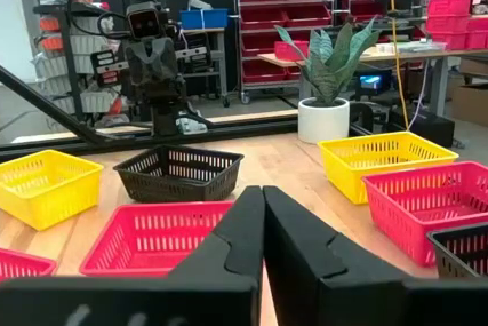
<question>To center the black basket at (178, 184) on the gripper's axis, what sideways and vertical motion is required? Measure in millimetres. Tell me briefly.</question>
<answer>Shift 68 millimetres to the left and 162 millimetres down.</answer>
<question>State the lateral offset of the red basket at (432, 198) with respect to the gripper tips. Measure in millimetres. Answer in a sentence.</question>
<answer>The arm's lateral step to align the jaws with the red basket at (432, 198) is 241 millimetres to the right.</answer>
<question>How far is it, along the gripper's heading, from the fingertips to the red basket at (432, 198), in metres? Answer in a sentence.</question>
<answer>Ignoring sideways offset, the red basket at (432, 198) is ahead of the fingertips along the tool axis by 0.298 metres.</answer>
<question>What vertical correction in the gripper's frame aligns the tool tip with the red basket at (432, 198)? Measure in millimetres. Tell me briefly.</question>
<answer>Move 170 millimetres down.</answer>
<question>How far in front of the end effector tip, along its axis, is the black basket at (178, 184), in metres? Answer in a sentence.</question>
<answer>In the gripper's forward direction, the gap from the tips to the black basket at (178, 184) measures 0.318 metres.</answer>
